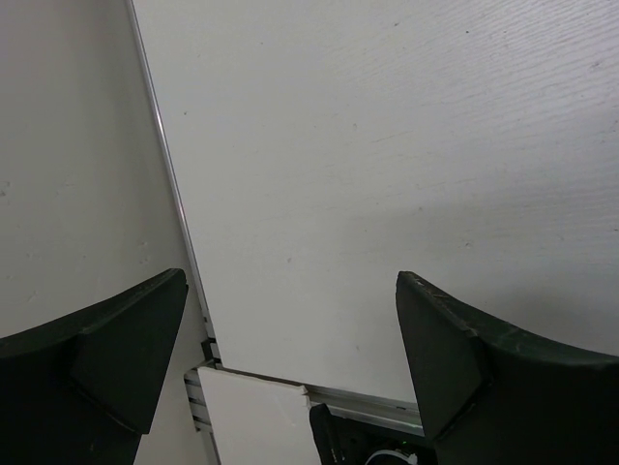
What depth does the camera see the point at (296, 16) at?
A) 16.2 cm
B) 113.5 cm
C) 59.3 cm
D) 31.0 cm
D)
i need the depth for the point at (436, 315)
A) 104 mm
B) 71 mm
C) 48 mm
A)
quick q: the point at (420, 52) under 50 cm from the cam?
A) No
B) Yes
B)
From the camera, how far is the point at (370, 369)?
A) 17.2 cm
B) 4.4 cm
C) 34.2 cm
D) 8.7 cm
C)
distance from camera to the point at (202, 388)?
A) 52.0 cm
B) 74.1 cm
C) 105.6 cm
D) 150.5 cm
A)
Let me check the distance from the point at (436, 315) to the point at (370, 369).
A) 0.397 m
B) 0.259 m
B)
